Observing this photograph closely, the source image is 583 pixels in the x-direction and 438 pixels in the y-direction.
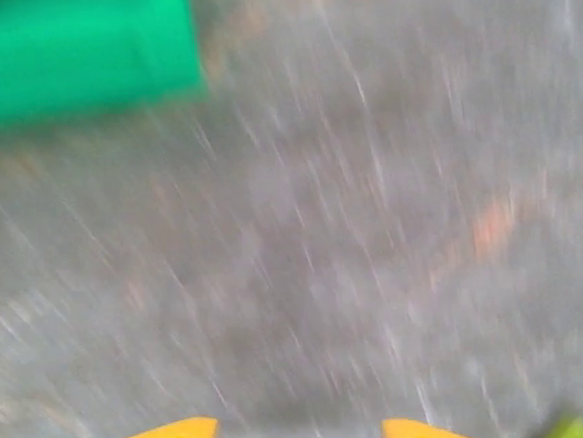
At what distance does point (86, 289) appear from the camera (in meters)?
0.182

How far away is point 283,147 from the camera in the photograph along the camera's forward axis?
18.8 centimetres

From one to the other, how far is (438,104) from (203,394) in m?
0.129

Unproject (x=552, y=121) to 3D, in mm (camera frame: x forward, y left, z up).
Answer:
(190, -92, 34)

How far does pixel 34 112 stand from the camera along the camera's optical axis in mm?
160

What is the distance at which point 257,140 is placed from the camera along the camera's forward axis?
189 mm

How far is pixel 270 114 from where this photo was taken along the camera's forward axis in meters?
0.190

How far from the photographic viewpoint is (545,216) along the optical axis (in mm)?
186

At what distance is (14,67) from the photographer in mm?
149

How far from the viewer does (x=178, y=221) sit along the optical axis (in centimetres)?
18.5

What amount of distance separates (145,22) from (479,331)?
5.58 inches

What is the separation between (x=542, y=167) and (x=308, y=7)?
0.327ft

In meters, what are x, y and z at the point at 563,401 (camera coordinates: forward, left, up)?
(0.178, -0.092, -0.062)

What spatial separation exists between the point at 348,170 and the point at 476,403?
9.0 cm

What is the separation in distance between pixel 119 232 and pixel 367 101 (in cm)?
9.7

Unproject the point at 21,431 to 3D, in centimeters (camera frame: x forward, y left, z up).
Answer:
(17.6, 9.1, -7.2)

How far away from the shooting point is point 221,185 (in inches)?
7.34
